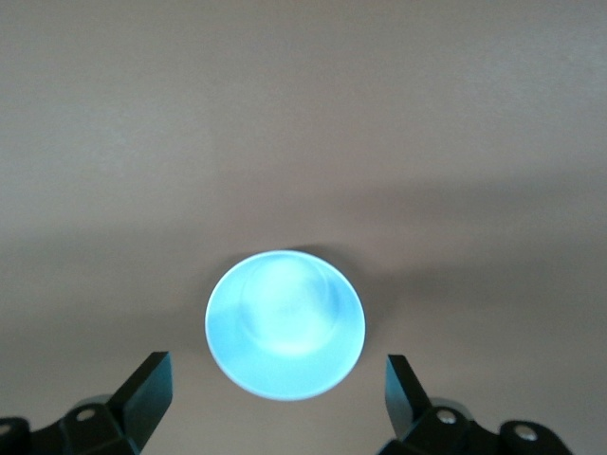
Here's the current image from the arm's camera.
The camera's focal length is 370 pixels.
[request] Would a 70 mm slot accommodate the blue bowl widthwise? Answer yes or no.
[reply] No
